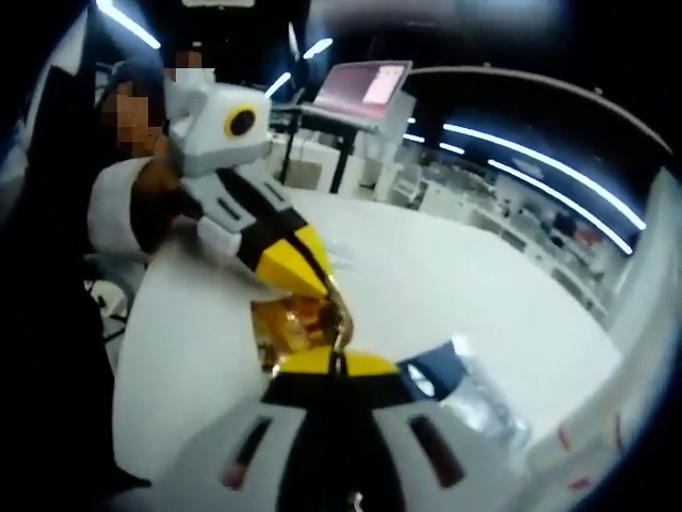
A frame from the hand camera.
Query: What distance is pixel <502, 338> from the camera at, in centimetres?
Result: Around 18.9 centimetres.
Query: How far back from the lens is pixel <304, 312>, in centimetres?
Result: Close to 14.3 centimetres.
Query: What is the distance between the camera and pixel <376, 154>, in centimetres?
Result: It's 411.4 centimetres away.
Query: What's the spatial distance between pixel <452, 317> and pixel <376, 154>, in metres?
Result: Around 4.454 metres.
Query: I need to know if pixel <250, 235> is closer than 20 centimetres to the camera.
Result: yes
